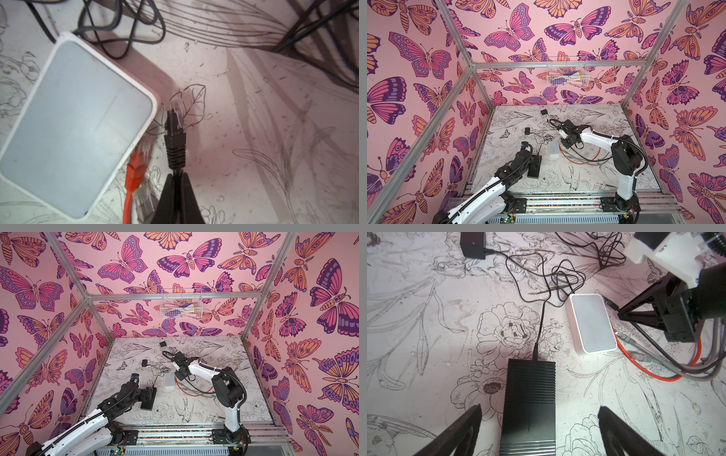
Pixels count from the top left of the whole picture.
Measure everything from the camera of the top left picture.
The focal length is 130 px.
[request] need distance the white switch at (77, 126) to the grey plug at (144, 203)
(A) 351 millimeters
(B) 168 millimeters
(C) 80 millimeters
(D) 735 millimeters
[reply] (C) 80 millimeters
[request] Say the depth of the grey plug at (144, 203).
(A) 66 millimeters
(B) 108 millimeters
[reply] (B) 108 millimeters
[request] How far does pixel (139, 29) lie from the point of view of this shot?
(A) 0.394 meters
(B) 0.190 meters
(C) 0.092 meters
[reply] (C) 0.092 meters
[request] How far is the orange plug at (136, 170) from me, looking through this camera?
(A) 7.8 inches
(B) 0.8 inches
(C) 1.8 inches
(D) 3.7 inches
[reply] (D) 3.7 inches
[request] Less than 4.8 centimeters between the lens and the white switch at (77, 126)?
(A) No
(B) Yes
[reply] (A) No
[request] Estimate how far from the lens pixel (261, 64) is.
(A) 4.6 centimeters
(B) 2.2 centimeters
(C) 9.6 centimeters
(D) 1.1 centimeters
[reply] (C) 9.6 centimeters
